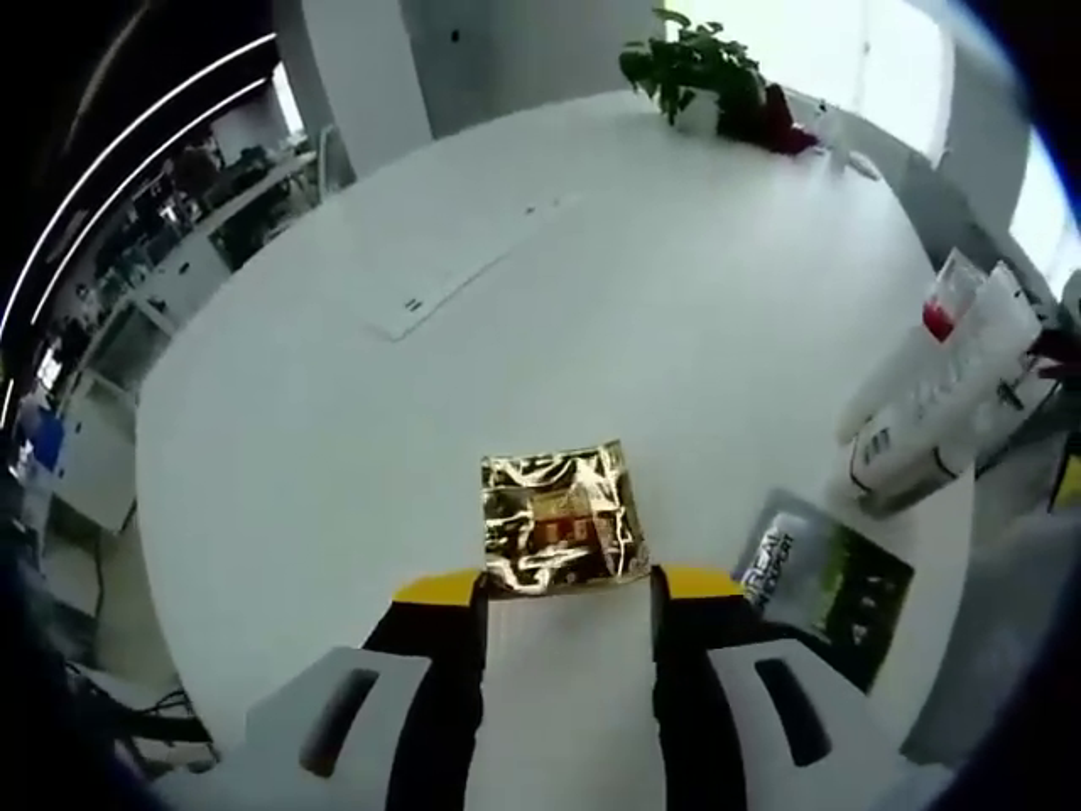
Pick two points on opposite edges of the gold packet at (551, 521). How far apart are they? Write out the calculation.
True size ≈ 5.9 cm
Edges: (486, 529), (633, 511)
Size in pixels = √((633 - 486)² + (529 - 511)²) = 148 px
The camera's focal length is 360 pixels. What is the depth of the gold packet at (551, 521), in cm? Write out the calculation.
Depth = focal length · true size / size in pixels = 360 · 5.9 / 148 = 14.4 cm
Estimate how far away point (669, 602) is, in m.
0.079
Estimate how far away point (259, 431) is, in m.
0.266
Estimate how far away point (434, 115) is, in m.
2.383
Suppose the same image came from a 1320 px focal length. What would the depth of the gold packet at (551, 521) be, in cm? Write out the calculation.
Depth = focal length · true size / size in pixels = 1320 · 5.9 / 148 = 52.6 cm
